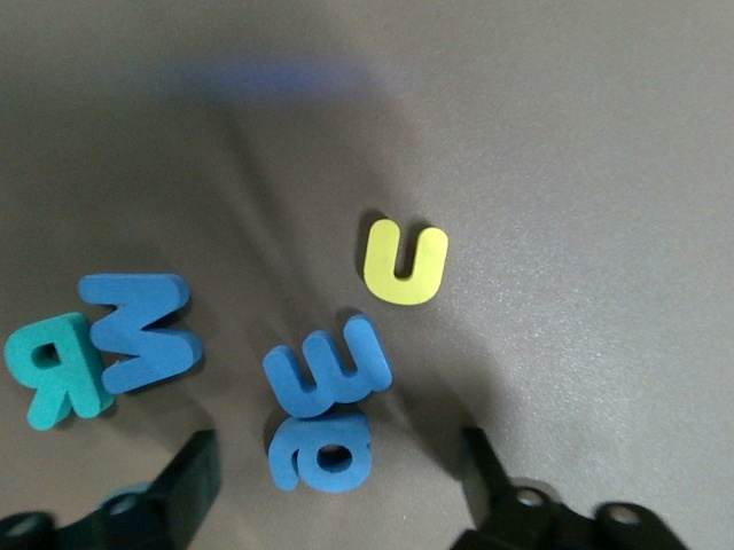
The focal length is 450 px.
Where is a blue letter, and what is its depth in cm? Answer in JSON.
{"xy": [164, 352], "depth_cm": 13.8}
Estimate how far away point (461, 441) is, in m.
0.146
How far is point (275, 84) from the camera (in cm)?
13.5
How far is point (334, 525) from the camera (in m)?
0.153
